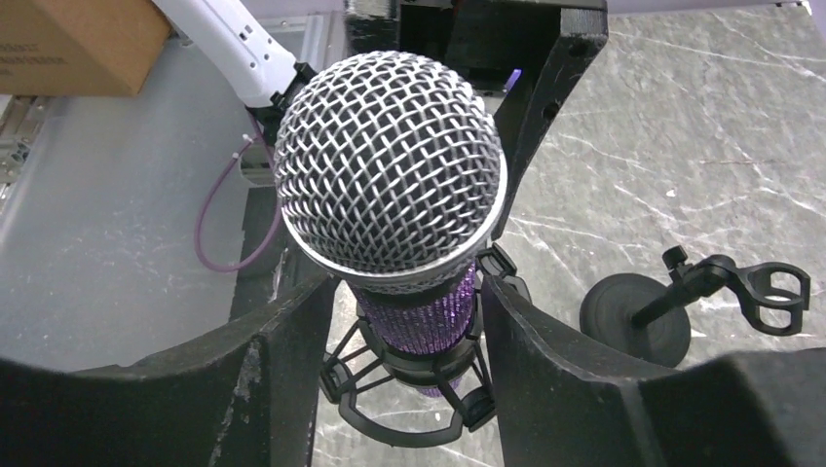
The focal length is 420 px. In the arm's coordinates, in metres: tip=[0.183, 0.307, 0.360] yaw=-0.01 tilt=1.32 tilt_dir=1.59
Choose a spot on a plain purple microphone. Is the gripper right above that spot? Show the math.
Plain purple microphone: at (391, 175)
Where the gripper would land: (443, 386)
Gap right in the image ≈ 0.006 m (measured parallel to the ground, though from here the point appears left of the landing spot)
Gap up in the image ≈ -0.001 m
Image right, in the arm's axes = (cos(yaw), sin(yaw)) = (cos(-0.01), sin(-0.01)) = (1.000, -0.010)
Image up, in the arm's axes = (-sin(yaw), cos(yaw)) = (0.010, 1.000)
Move = gap right · image right + gap up · image up = 0.006 · (1.000, -0.010) + (-0.001) · (0.010, 1.000) = (0.006, -0.001) m
Target = tip + move = (0.183, 0.307) + (0.006, -0.001) = (0.189, 0.306) m
Length of the move = √(0.006² + (-0.001)²) = 0.006 m
Lined up (within 0.02 m)? 0.006 < 0.02, so yes
